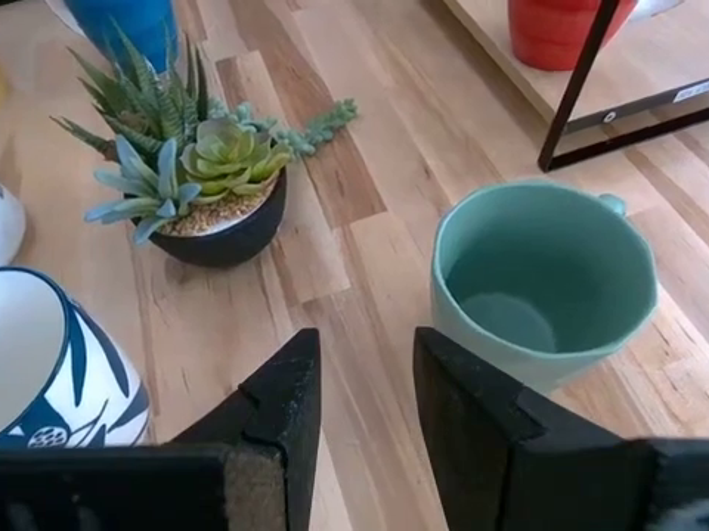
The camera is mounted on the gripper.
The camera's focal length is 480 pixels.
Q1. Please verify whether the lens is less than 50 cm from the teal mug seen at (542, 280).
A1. yep

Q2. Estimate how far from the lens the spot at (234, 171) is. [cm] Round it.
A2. Maybe 27 cm.

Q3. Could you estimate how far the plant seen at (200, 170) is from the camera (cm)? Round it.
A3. 27 cm from the camera.

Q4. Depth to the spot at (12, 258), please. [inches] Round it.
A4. It's roughly 13 in from the lens.

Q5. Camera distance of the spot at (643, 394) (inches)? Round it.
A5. Roughly 11 in.

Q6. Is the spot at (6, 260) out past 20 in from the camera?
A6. nope

